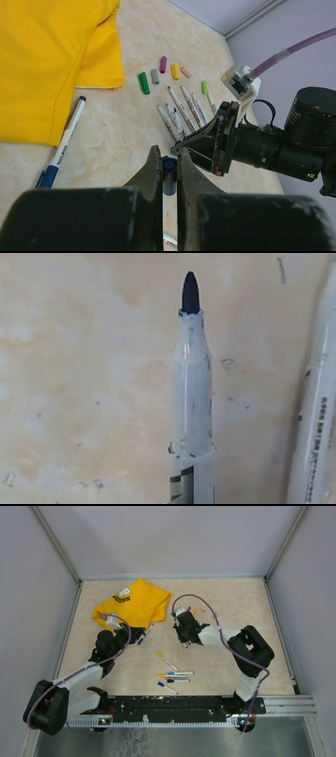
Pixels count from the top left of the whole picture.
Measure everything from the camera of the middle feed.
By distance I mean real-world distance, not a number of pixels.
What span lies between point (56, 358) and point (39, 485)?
0.133 ft

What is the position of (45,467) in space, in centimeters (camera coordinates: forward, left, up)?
(16.1, 3.8, -2.8)

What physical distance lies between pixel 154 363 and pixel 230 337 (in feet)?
0.079

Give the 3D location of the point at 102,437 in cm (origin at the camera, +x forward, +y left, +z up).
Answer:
(15.8, 2.0, -1.9)

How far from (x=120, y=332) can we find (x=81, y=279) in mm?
19

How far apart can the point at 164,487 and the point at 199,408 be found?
0.052 metres

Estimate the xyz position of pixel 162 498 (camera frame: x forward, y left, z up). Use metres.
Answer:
(0.156, 0.002, -0.038)

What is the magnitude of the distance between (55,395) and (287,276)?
0.256 feet

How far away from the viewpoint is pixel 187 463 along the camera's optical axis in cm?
11.5

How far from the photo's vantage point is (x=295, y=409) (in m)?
0.150

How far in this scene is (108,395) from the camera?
0.157 metres

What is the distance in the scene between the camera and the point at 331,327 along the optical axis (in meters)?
0.141

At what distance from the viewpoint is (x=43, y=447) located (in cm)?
16.1

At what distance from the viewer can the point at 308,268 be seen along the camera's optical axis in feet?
0.487

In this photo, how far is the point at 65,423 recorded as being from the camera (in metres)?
0.160

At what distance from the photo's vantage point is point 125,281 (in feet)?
0.510

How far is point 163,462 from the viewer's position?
0.156m

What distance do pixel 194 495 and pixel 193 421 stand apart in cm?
1.8
